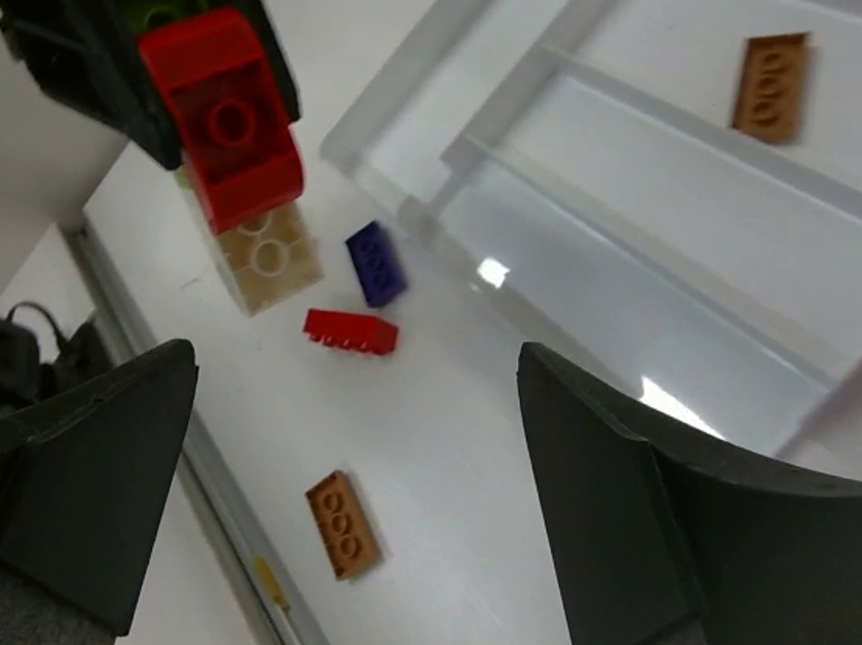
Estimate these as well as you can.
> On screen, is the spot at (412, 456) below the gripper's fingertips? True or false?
true
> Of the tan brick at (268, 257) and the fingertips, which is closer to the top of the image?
the tan brick at (268, 257)
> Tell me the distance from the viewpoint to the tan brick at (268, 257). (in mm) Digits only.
213
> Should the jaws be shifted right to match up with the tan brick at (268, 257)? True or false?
false
